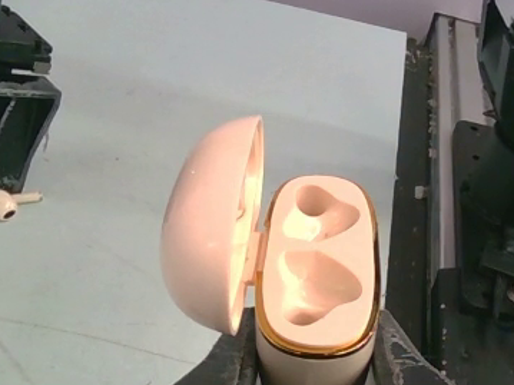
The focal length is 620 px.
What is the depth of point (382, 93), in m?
0.53
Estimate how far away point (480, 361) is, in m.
0.34
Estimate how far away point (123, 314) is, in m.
0.33
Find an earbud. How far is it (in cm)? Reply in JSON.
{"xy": [0, 202], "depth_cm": 35.3}
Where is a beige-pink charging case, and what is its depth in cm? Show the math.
Location: (308, 261)
Opposite edges: (187, 159), (370, 353)
Size in pixels = √((370 − 187)² + (353 − 159)²) = 267 px
Real size ≈ 4.7 cm
Depth = focal length × real size / size in pixels = 620 × 4.7 / 267 = 10.9 cm
